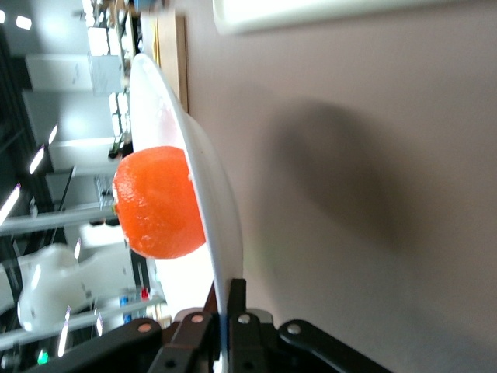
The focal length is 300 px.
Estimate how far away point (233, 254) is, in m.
0.143
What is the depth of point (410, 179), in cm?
13.6
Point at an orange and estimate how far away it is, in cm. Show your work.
Location: (154, 193)
Endpoints: (142, 150), (169, 258)
Size in pixels = √((169 - 142)² + (258 - 150)²) = 111 px
Actual size ≈ 6.7 cm
Depth = focal length · actual size / size in pixels = 300 · 6.7 / 111 = 18.1 cm
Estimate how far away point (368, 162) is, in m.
0.159
